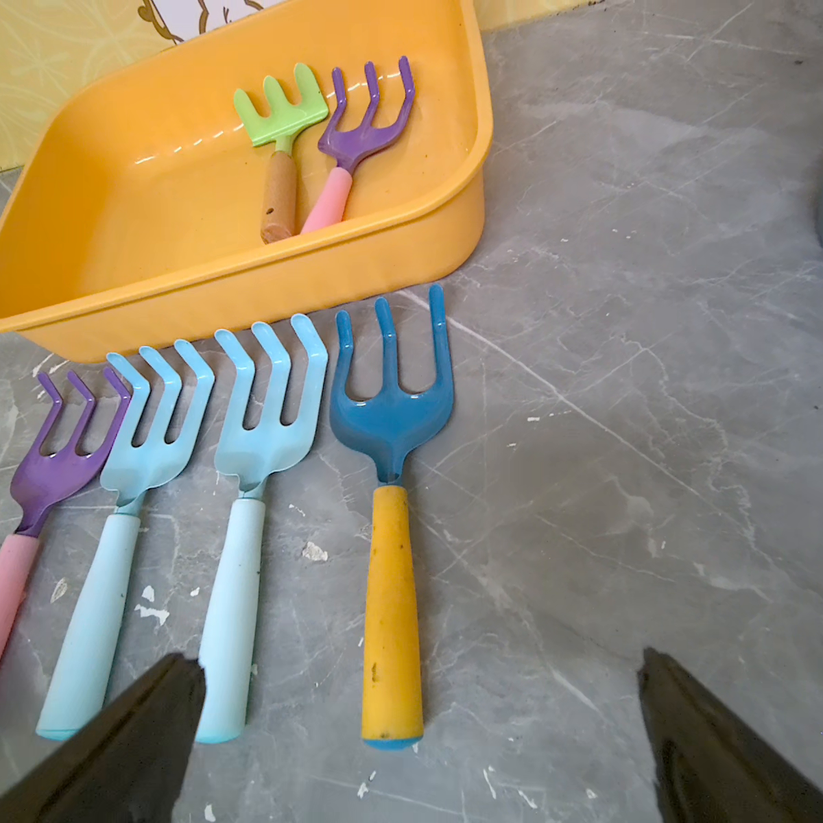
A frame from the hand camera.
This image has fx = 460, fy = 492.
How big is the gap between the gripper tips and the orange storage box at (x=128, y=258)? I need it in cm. The gap is 41.6 centimeters.
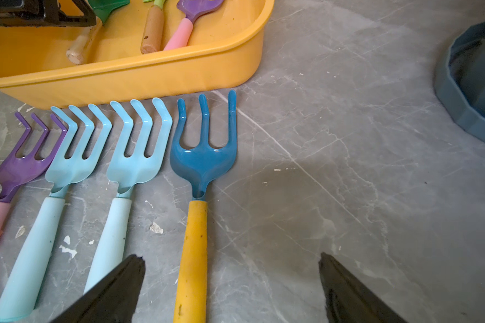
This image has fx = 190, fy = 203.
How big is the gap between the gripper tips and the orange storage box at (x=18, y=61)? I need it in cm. The gap is 36.7 centimeters.
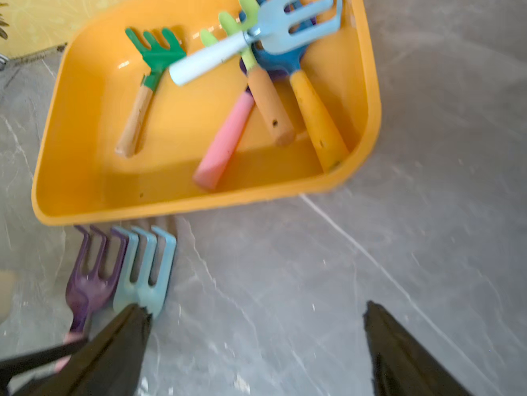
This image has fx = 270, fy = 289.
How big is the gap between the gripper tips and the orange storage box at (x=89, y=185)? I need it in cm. The gap is 32.3 centimeters.
